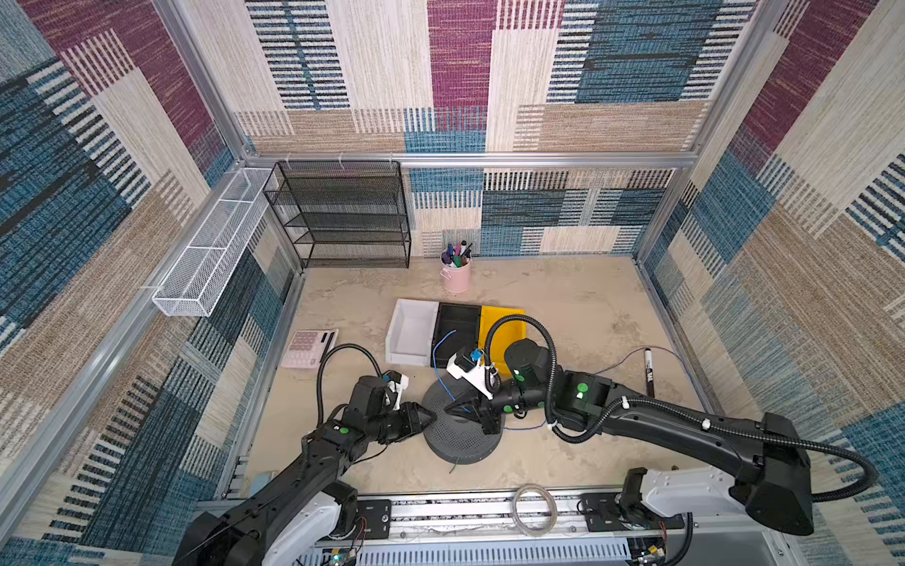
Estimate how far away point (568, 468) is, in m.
0.813
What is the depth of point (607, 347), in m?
1.015
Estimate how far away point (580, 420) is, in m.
0.522
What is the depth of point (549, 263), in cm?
123.1
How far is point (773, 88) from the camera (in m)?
0.756
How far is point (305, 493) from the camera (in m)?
0.514
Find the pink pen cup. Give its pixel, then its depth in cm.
(458, 280), 110.4 cm
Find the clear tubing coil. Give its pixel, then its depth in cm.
(529, 531), 70.9 cm
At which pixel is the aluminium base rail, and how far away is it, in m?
(550, 529), 0.722 m
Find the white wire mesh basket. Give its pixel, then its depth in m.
(193, 287), 0.712 m
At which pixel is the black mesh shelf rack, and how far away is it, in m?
(338, 214), 1.128 m
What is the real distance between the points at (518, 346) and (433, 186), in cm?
66.4
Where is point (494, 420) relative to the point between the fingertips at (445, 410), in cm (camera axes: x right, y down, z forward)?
8.5, -0.5, -6.5
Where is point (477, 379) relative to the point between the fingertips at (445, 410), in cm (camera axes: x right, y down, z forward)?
5.6, -7.3, -6.9
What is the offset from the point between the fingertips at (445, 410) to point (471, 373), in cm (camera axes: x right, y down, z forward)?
4.5, -8.4, -7.1
